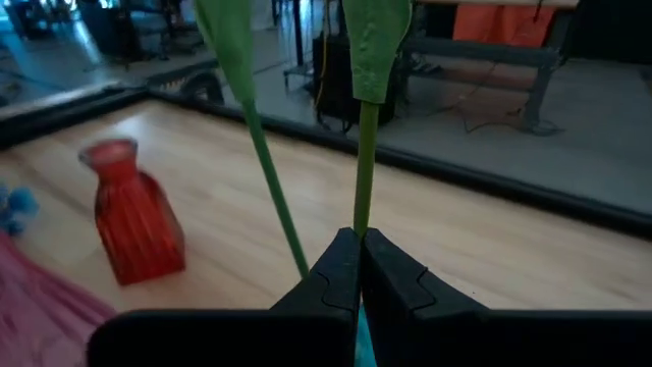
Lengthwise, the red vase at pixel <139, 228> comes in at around 11.2 cm.
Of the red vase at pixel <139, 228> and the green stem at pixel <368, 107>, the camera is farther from the red vase.
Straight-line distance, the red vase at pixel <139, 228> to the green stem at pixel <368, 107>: 22.4 cm.
